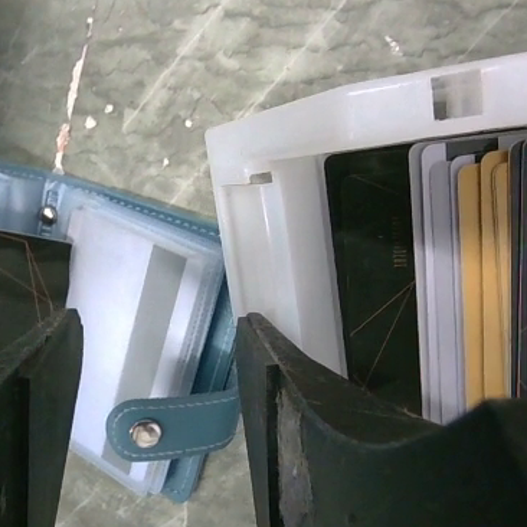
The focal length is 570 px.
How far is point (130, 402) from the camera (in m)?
0.173
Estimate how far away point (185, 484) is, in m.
0.206
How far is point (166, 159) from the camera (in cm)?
18.7
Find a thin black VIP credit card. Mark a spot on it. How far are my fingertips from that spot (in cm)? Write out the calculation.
Where the fingertips would meet: pixel (168, 319), depth ≈ 14.9 cm
Thin black VIP credit card: pixel (366, 180), depth ≈ 15.0 cm
Ahead = object depth - fingertip depth = 15.0 - 14.9 = 0.1 cm
Right of the fingertips ≈ 5.2 cm
Down from the fingertips ≈ -3.7 cm
Straight-line distance = sqrt(ahead^2 + right^2 + down^2) = sqrt(0.1^2 + 5.2^2 + (-3.7)^2) = 6.4 cm
